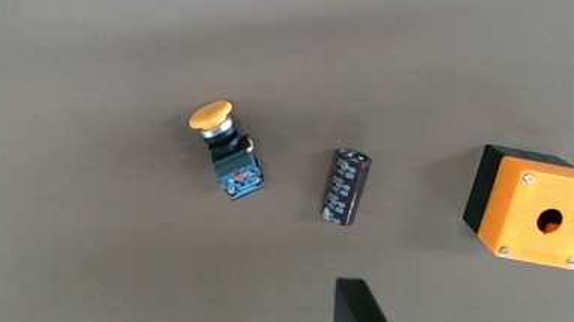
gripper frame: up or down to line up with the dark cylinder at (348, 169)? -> down
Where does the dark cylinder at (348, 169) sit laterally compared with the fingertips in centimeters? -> 13.4 to the right
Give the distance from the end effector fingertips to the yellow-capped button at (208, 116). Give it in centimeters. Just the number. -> 32.0
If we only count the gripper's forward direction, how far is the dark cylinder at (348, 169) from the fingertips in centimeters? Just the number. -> 32.5
